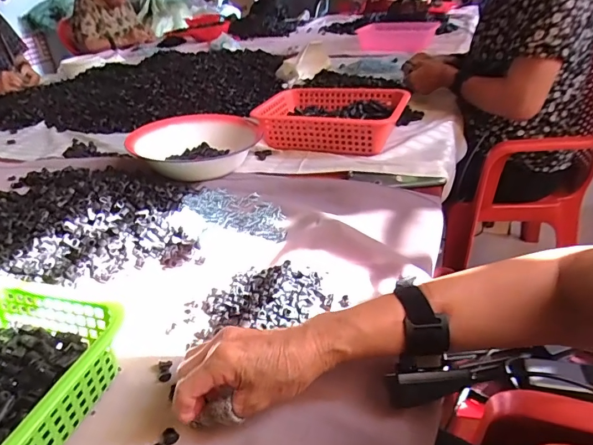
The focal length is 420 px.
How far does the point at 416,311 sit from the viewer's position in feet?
1.165

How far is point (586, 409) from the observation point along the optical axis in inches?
15.66

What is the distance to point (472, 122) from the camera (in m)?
1.174

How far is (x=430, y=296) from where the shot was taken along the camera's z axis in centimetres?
36.4

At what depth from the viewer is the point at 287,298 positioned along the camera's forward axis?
501mm

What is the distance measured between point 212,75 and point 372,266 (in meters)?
0.982

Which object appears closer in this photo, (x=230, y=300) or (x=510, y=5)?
(x=230, y=300)

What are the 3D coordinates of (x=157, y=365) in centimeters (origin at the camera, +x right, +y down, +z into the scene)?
(-14.6, 14.9, 43.6)

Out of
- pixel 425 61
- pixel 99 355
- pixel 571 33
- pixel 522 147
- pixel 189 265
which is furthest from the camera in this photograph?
pixel 425 61

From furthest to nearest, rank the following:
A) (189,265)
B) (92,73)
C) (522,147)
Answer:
(92,73)
(522,147)
(189,265)

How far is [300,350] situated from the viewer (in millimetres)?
343

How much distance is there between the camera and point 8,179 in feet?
3.109

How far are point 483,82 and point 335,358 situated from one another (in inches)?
38.01

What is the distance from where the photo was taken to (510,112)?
3.556 ft

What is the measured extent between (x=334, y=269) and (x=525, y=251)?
1418 mm

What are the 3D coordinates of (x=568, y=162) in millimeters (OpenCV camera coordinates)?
(713, -156, 1127)

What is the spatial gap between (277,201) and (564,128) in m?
0.850

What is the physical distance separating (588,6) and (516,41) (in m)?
0.154

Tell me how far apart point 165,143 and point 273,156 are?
0.771 feet

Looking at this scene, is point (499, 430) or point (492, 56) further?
point (492, 56)

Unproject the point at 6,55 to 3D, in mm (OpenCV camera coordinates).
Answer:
(-1492, -860, 2219)

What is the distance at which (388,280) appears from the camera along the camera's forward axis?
0.523 metres
